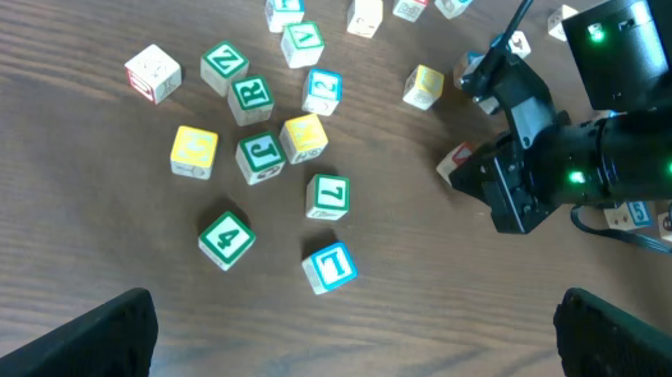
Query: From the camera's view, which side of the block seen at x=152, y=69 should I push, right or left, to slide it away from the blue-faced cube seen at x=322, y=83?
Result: right
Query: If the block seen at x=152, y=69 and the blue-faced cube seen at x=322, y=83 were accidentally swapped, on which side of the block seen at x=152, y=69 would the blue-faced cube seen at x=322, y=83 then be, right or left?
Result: left
